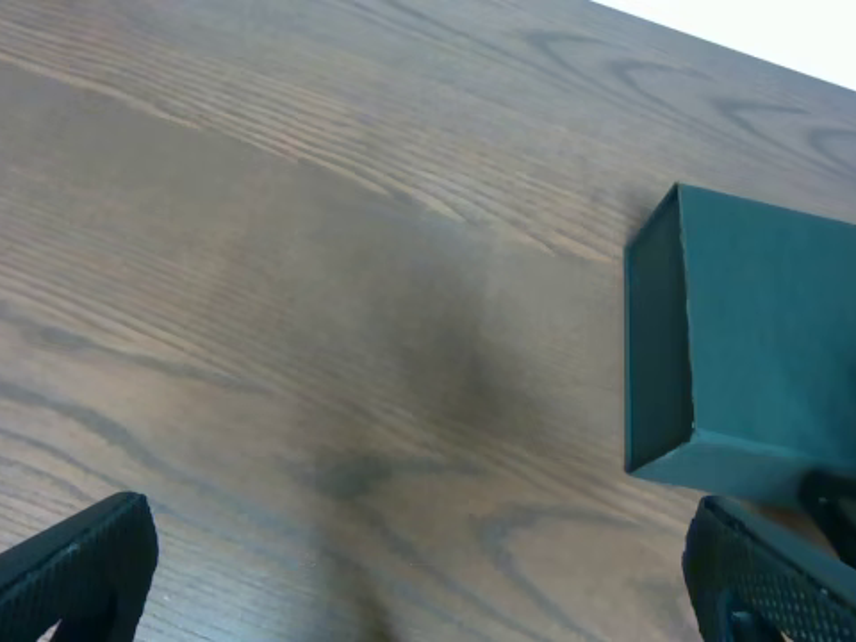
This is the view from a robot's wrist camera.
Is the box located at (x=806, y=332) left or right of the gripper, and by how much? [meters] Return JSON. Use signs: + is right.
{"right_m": 0.229}
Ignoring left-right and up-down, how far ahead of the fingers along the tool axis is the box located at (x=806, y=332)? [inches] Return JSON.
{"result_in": 9.1}
